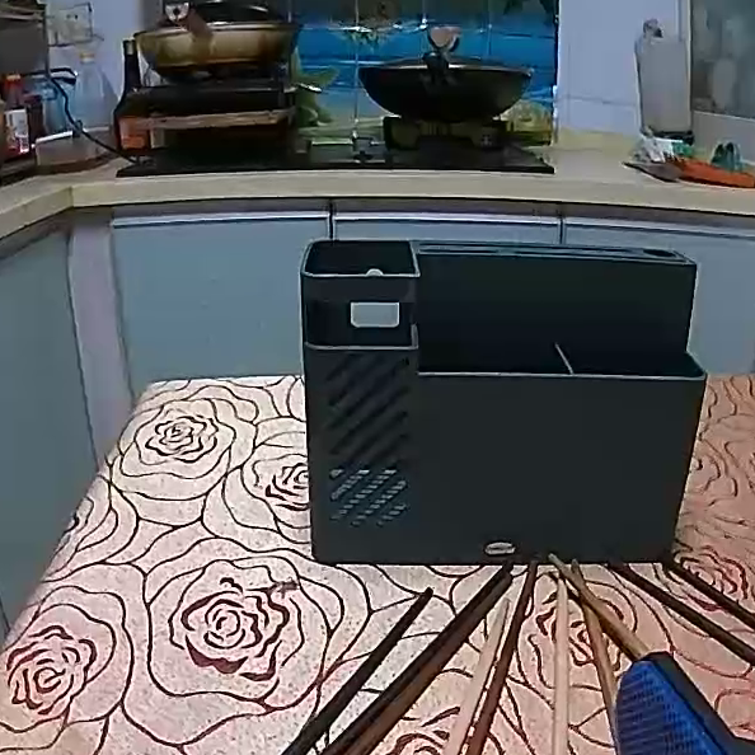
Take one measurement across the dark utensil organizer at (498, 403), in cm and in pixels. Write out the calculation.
Actual size ≈ 16.7 cm
Opposite edges: (503, 247), (503, 558)
Size in pixels = 558 − 247 = 311 px
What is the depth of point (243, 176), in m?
1.18
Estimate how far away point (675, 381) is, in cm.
36.0
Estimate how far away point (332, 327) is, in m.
0.37
